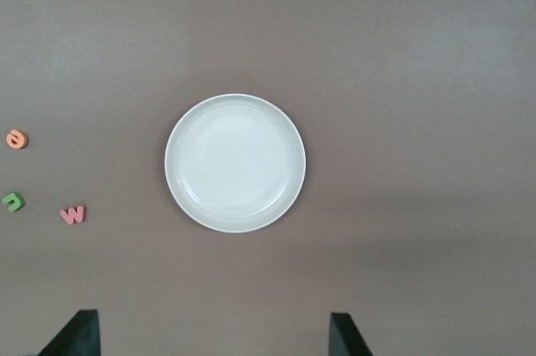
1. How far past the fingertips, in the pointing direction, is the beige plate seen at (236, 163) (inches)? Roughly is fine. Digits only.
16
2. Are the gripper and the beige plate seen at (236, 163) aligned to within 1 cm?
no
